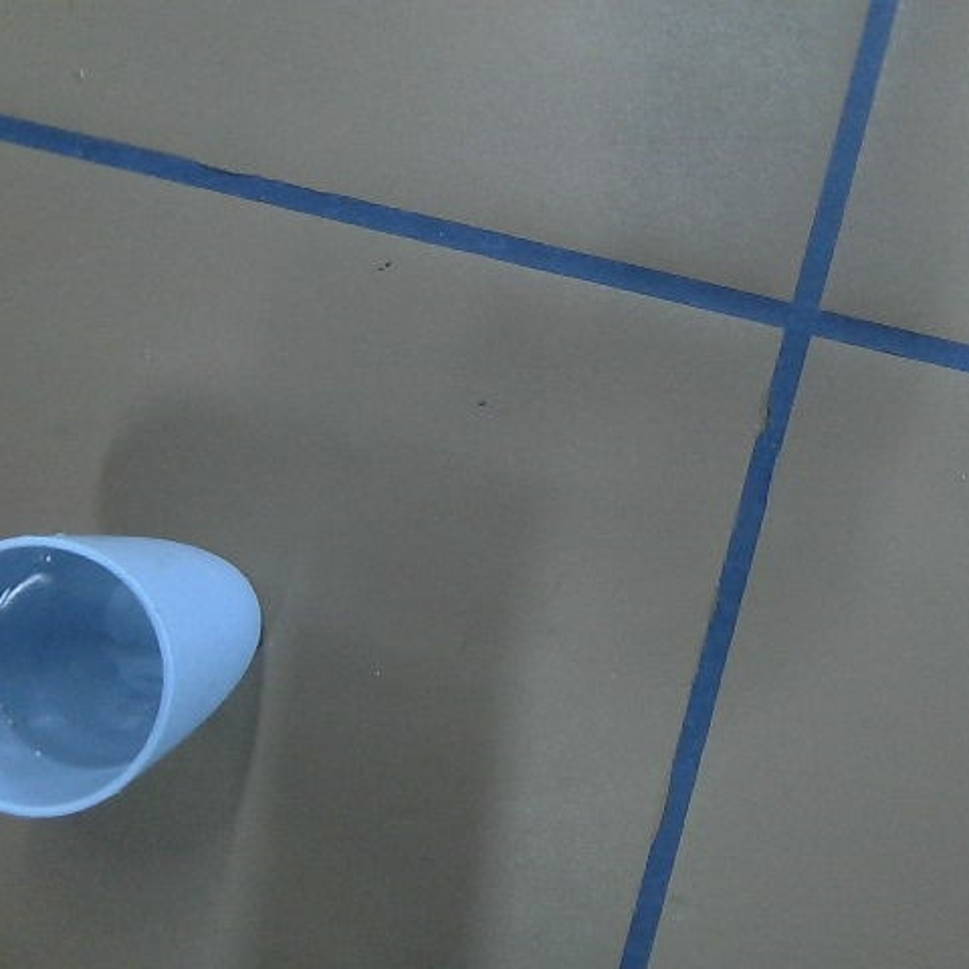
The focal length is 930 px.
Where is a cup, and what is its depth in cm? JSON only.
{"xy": [65, 657], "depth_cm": 33.0}
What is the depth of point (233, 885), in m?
0.365
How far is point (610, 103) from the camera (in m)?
0.355
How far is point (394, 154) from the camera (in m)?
0.360
